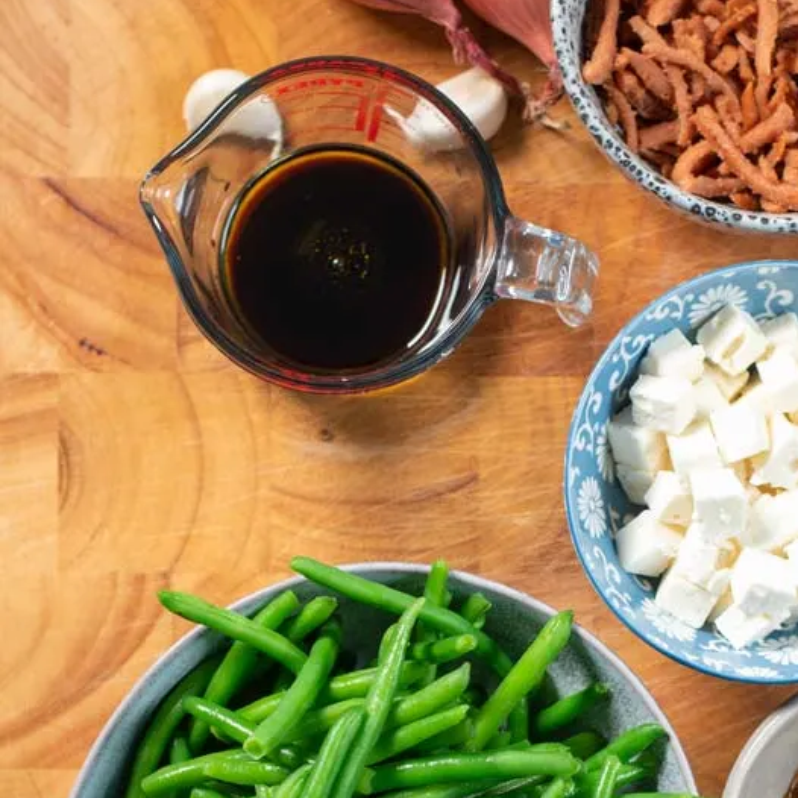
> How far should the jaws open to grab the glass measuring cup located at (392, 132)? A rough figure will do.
4 inches
